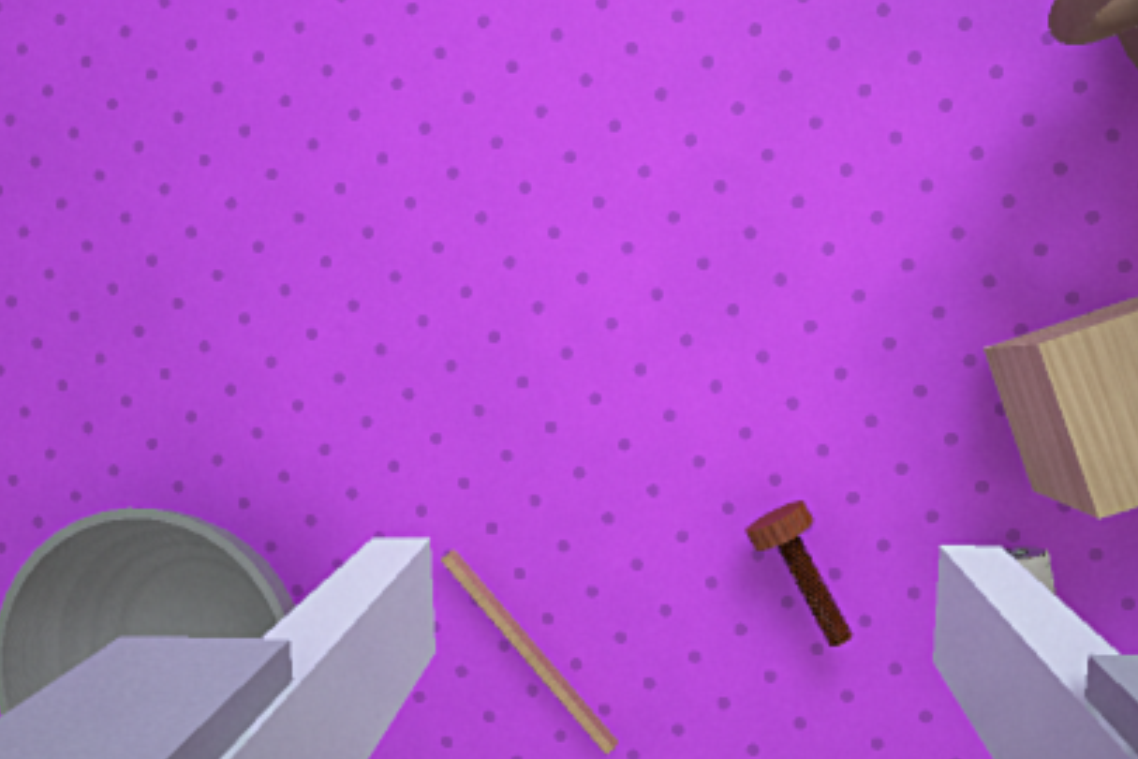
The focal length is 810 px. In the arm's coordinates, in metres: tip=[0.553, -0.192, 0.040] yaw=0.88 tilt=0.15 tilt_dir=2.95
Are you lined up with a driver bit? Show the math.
Driver bit: pixel (529, 650)
Going straight down, the gripper lands at: (706, 501)
Error right in the image ~ -0.053 m
Error up in the image ~ -0.047 m
Image right, in the arm's axes = (cos(yaw), sin(yaw)) = (cos(0.88), sin(0.88)) = (0.637, 0.771)
Image up, in the arm's axes = (-sin(yaw), cos(yaw)) = (-0.771, 0.637)
Move = error right * image right + error up * image up = -0.053 * (0.637, 0.771) + (-0.047) * (-0.771, 0.637) = (0.002, -0.071) m
New position = tip + move = (0.553, -0.192) + (0.002, -0.071) = (0.555, -0.263) m
Distance to move = sqrt(0.002**2 + (-0.071)**2) = 0.071 m
Lined up (within 0.02 m)? 0.071 >= 0.02, so no
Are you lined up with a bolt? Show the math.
Bolt: pixel (813, 588)
Going straight down, the gripper lands at: (706, 501)
Error right in the image ~ 0.031 m
Error up in the image ~ -0.022 m
Image right, in the arm's axes = (cos(yaw), sin(yaw)) = (cos(0.88), sin(0.88)) = (0.637, 0.771)
Image up, in the arm's axes = (-sin(yaw), cos(yaw)) = (-0.771, 0.637)
Move = error right * image right + error up * image up = 0.031 * (0.637, 0.771) + (-0.022) * (-0.771, 0.637) = (0.037, 0.010) m
New position = tip + move = (0.553, -0.192) + (0.037, 0.010) = (0.590, -0.182) m
Distance to move = sqrt(0.037**2 + 0.010**2) = 0.038 m
Lined up (within 0.02 m)? 0.038 >= 0.02, so no
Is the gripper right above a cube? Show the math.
Cube: pixel (1136, 400)
Going straight down, the gripper lands at: (706, 501)
Error right in the image ~ 0.103 m
Error up in the image ~ 0.034 m
Image right, in the arm's axes = (cos(yaw), sin(yaw)) = (cos(0.88), sin(0.88)) = (0.637, 0.771)
Image up, in the arm's axes = (-sin(yaw), cos(yaw)) = (-0.771, 0.637)
Move = error right * image right + error up * image up = 0.103 * (0.637, 0.771) + 0.034 * (-0.771, 0.637) = (0.039, 0.101) m
New position = tip + move = (0.553, -0.192) + (0.039, 0.101) = (0.592, -0.091) m
Distance to move = sqrt(0.039**2 + 0.101**2) = 0.108 m
Lined up (within 0.02 m)? 0.108 >= 0.02, so no
